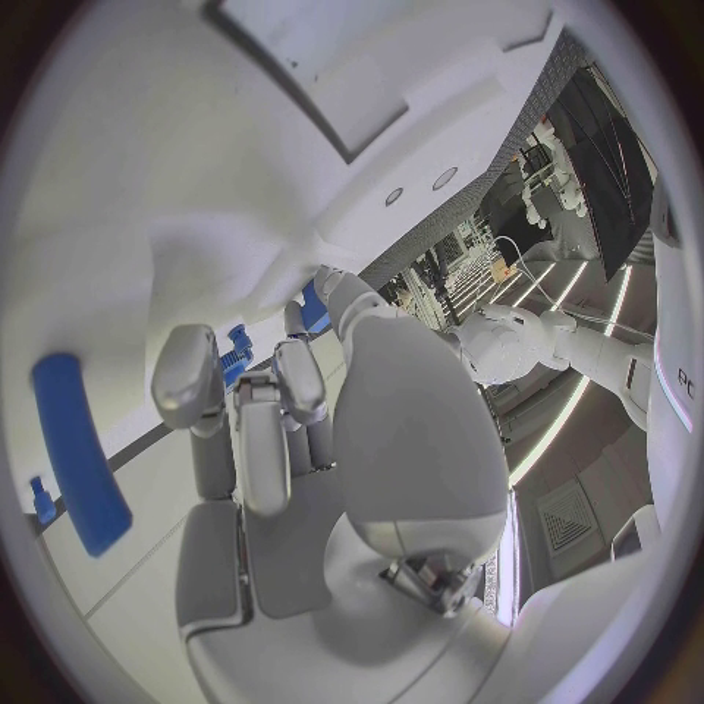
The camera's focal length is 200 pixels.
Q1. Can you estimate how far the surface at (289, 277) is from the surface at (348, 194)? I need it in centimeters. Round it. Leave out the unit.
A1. 6

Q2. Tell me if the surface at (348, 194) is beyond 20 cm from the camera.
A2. No.

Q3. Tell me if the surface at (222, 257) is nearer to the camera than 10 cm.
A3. Yes.

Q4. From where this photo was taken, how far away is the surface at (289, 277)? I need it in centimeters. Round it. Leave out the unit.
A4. 12

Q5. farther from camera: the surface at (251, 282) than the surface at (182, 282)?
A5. Yes.

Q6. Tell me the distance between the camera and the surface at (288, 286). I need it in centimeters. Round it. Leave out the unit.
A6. 13

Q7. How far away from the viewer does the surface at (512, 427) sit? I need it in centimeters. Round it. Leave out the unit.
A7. 189

